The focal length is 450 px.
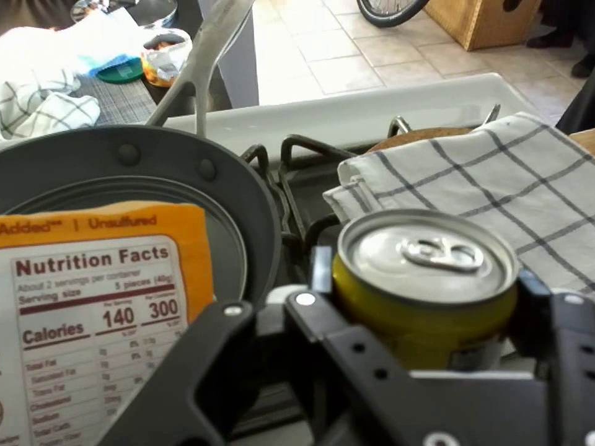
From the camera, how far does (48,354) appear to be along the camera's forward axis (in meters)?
0.159

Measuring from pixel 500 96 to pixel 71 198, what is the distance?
1.338 ft

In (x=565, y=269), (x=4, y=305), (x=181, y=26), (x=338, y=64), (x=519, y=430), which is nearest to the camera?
(x=519, y=430)

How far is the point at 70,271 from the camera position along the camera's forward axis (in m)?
0.169

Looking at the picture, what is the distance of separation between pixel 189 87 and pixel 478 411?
0.288 metres

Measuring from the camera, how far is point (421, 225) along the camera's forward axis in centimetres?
16.0

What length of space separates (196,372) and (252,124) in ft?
1.171

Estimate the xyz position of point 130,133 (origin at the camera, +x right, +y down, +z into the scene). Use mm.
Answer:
(-109, -59, 305)

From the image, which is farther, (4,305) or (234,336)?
(4,305)

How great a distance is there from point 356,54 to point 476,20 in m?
0.683

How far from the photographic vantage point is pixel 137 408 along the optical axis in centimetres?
8.5

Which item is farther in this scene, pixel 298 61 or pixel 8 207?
pixel 298 61

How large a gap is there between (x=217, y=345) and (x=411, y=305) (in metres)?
0.054

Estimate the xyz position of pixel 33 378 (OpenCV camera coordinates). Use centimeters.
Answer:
(-8.7, 5.1, 15.6)

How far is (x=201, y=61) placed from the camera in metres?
0.321

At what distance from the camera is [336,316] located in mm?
112

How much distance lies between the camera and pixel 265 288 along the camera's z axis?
22.1 cm

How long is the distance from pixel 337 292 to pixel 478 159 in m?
0.218

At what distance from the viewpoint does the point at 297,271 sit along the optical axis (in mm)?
323

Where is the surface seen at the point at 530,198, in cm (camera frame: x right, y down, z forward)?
(15.2, -1.6, 28.7)

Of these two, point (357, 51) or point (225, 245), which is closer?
point (225, 245)

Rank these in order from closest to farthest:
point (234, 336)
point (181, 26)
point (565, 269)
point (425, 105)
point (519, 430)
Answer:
1. point (519, 430)
2. point (234, 336)
3. point (565, 269)
4. point (425, 105)
5. point (181, 26)

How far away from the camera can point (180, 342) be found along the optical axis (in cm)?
10.5
